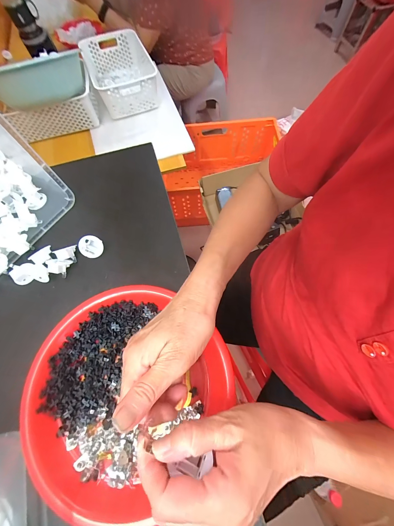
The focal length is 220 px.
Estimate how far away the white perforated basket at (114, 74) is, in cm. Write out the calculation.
Edge pixels: (107, 32), (137, 114)
Physical span ≈ 31.9 cm
Span in the image = √((137 − 107)² + (114 − 32)²) = 87 px
Distance = focal length × physical span / span in the image = 220 × 31.9 / 87 = 80.7 cm
